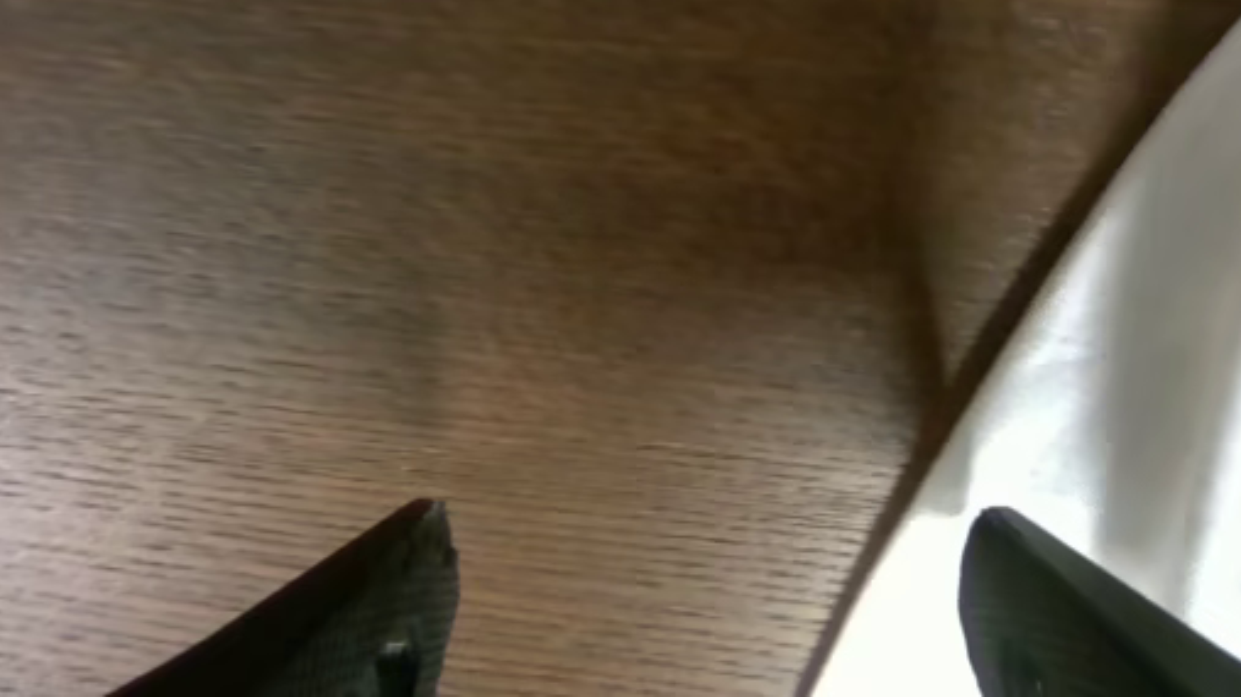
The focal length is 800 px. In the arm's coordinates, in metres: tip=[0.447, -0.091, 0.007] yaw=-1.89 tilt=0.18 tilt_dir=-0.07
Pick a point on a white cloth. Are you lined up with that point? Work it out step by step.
White cloth: at (1234, 414)
Going straight down, the gripper lands at: (711, 481)
Error right in the picture ≈ 0.064 m
Error up in the picture ≈ 0.014 m
Picture right, in the arm's axes = (cos(yaw), sin(yaw)) = (cos(-1.89), sin(-1.89)) = (-0.314, -0.949)
Picture up, in the arm's axes = (-sin(yaw), cos(yaw)) = (0.949, -0.314)
Move = error right * picture right + error up * picture up = 0.064 * (-0.314, -0.949) + 0.014 * (0.949, -0.314) = (-0.007, -0.065) m
Target = tip + move = (0.447, -0.091) + (-0.007, -0.065) = (0.440, -0.156) m
Length of the move = sqrt((-0.007)^2 + (-0.065)^2) = 0.065 m
Lined up (within 0.02 m)? 0.065 >= 0.02, so no
